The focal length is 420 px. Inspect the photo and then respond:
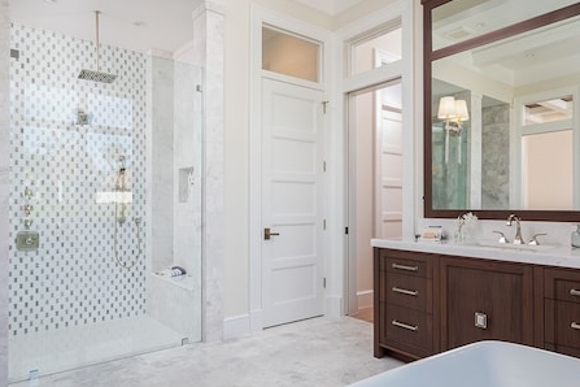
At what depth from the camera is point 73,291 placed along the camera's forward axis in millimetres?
3158

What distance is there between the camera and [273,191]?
3.93 m

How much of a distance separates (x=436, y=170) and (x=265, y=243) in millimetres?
1638

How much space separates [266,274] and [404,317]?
1402 mm

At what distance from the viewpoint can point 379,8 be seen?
3.85 metres

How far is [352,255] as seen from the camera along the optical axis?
4.32 m

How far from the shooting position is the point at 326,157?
14.1 feet

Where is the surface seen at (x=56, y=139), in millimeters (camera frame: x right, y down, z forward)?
(-1648, -384, 3013)

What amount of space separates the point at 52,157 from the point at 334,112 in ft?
8.37

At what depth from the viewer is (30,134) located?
2.88m

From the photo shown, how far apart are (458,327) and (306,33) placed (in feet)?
9.97

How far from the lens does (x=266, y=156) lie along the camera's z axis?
153 inches

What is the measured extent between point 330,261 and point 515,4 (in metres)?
2.77

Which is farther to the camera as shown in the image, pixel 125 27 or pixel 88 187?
pixel 125 27

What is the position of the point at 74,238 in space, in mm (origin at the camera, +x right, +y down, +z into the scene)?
(-1566, 323, 3121)

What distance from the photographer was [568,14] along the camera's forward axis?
2.57 m

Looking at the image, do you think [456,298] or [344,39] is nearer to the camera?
[456,298]

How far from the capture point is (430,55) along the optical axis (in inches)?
133

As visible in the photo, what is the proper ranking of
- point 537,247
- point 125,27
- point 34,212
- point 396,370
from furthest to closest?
1. point 125,27
2. point 34,212
3. point 537,247
4. point 396,370

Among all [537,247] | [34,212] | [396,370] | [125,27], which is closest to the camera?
[396,370]

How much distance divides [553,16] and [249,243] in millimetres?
2858

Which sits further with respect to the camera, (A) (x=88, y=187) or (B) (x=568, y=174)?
(A) (x=88, y=187)

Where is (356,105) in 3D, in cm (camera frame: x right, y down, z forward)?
(70, -92, 433)
